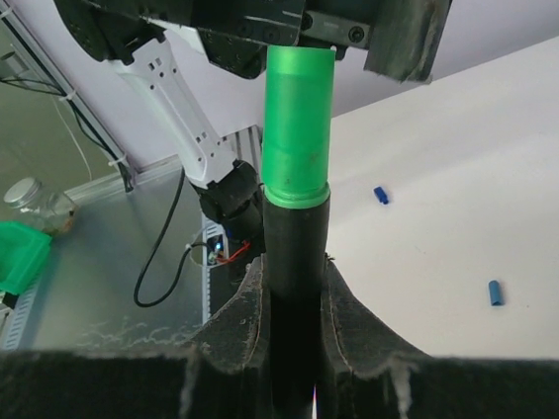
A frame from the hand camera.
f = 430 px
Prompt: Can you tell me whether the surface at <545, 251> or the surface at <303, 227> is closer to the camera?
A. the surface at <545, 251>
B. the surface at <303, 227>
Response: B

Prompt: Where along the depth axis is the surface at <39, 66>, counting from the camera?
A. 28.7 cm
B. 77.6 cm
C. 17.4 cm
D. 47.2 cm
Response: B

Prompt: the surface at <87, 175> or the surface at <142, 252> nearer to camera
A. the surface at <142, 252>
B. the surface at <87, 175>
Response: A

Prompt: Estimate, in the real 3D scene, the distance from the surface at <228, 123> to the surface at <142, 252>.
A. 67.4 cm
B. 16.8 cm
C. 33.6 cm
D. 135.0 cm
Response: C

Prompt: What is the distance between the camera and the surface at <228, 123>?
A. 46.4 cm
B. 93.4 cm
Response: B

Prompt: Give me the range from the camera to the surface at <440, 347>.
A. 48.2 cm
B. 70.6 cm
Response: A

